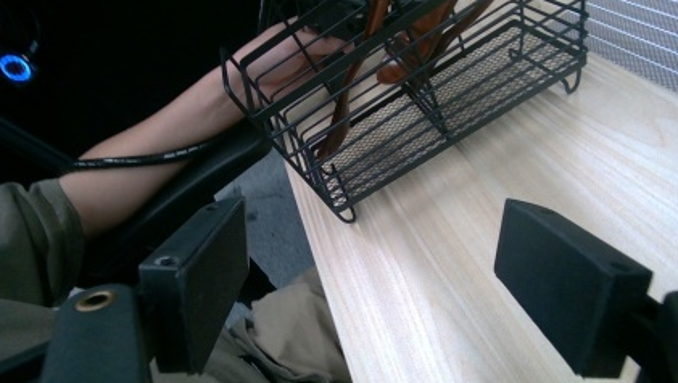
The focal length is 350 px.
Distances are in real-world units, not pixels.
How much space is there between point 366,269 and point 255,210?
1.199 m

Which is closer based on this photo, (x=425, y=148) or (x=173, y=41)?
(x=425, y=148)

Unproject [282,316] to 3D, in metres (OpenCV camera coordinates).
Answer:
(-0.059, 0.131, 0.366)

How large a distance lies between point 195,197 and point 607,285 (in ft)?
1.197

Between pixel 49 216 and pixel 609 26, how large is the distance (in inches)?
20.84

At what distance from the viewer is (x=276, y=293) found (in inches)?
15.97

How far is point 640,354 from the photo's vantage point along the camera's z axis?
0.206 ft

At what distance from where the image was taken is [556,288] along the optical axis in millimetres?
77

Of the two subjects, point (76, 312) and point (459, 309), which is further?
point (459, 309)

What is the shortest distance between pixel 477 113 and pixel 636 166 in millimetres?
102

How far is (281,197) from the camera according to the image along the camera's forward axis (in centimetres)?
137.8

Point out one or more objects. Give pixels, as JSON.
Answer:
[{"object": "spoons", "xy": [400, 39]}, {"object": "basket", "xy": [416, 102]}]

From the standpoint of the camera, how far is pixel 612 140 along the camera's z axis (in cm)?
22.4

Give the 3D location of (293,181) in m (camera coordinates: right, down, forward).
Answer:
(-0.045, -0.011, 0.354)

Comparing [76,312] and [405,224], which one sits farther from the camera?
[405,224]

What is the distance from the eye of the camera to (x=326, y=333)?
34.2cm

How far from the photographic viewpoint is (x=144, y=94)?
3.537 feet

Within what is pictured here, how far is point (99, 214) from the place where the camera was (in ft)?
1.207
